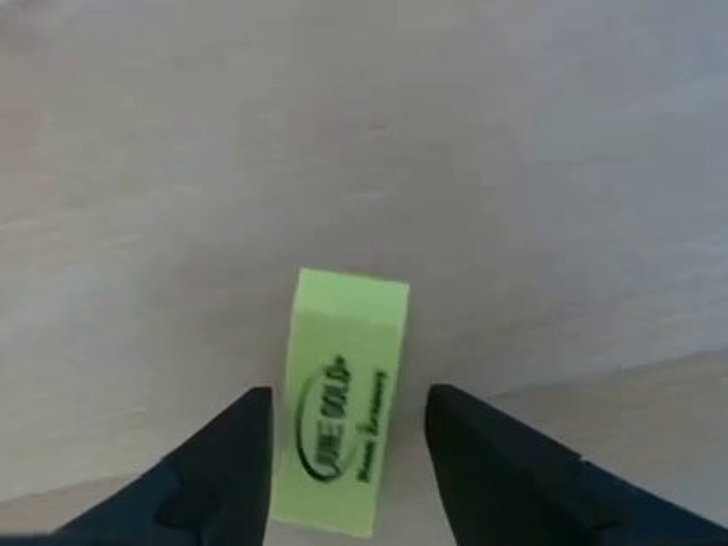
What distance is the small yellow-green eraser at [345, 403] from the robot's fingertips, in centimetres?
0.8 cm
